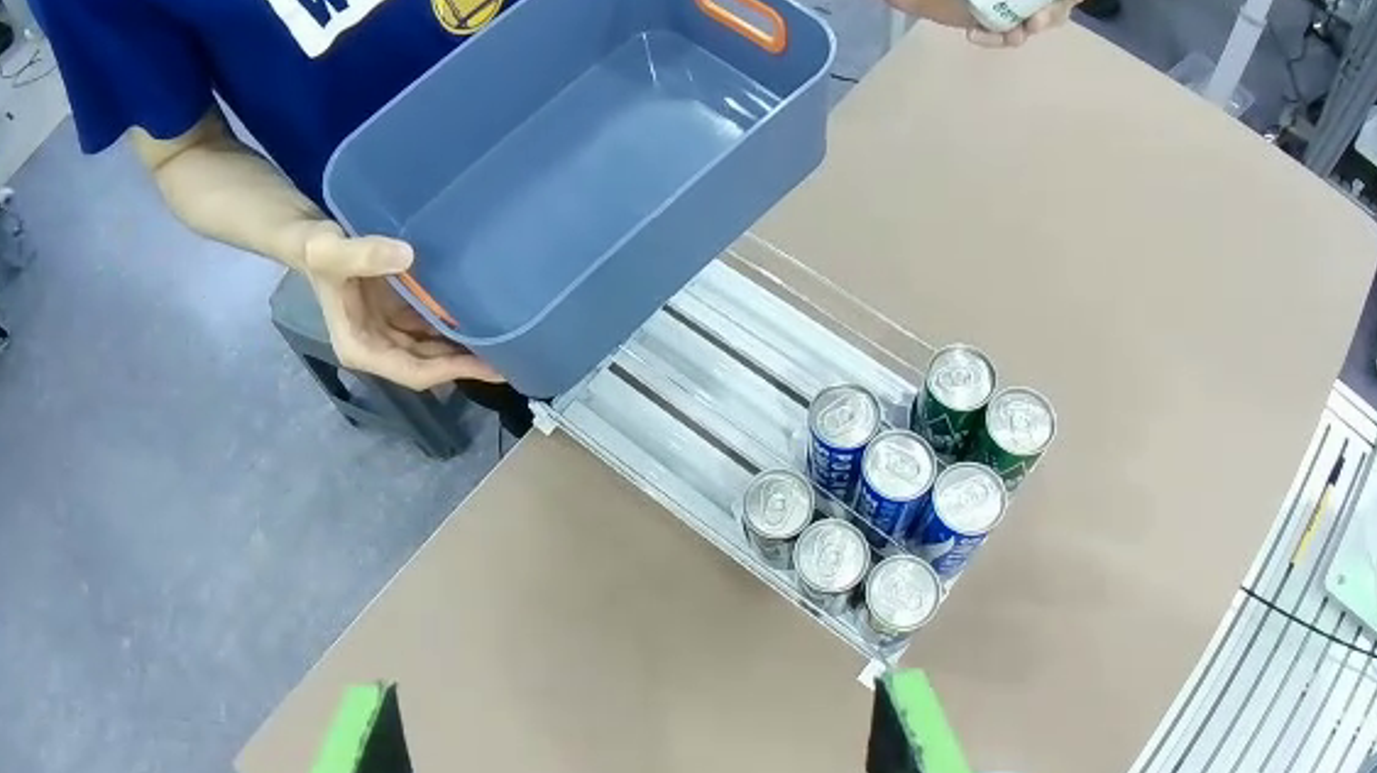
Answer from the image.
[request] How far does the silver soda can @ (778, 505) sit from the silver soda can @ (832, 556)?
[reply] about 5.3cm
